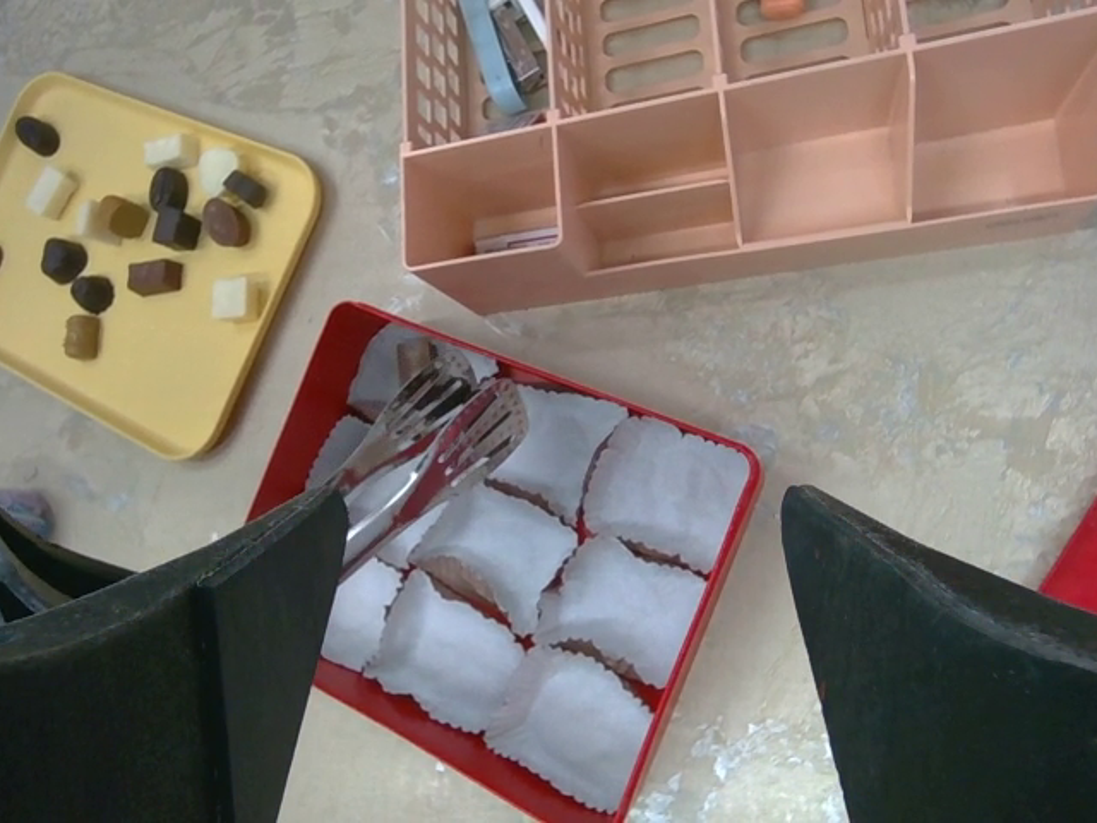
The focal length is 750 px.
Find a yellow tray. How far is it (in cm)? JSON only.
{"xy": [158, 386], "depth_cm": 51.5}
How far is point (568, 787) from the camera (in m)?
0.387
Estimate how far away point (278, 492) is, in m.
0.428
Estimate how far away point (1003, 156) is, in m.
0.379
